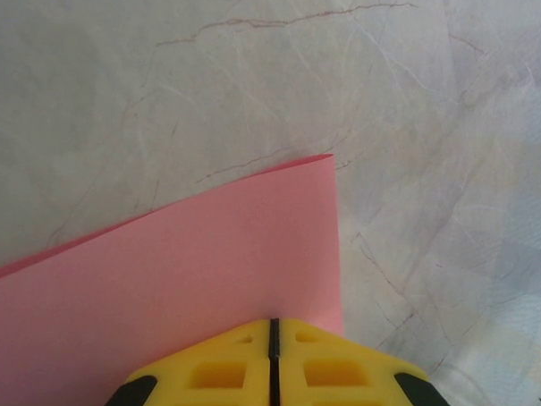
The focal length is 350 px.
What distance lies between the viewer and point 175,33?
0.060m

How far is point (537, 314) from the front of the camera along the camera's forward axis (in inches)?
10.45

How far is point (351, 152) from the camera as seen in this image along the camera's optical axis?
94 mm

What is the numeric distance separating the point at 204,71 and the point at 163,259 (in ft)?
0.119

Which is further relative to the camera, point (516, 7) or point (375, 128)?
point (516, 7)

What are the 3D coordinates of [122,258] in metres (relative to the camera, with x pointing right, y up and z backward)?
(-0.027, -0.010, -0.063)

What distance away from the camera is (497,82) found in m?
0.133

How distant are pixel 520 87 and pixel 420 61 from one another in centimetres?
7.6

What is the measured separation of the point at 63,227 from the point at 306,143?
0.175 feet

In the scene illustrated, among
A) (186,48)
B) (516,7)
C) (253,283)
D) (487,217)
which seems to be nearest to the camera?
(186,48)

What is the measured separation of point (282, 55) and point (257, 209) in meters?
0.033

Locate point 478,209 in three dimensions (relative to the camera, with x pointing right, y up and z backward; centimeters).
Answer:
(9.1, -0.3, -15.3)

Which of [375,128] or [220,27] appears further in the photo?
[375,128]

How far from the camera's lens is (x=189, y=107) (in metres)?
0.065

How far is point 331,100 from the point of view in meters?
0.085

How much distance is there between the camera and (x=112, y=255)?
0.062m

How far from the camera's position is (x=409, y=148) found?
0.109 meters

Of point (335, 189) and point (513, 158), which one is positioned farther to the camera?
point (513, 158)

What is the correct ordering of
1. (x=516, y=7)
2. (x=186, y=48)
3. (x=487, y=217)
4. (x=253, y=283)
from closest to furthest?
1. (x=186, y=48)
2. (x=253, y=283)
3. (x=516, y=7)
4. (x=487, y=217)

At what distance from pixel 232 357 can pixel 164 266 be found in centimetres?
2.3

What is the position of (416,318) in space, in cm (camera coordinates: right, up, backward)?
(6.0, -4.7, -14.3)

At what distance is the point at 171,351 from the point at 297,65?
67 millimetres

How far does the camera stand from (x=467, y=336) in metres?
0.185
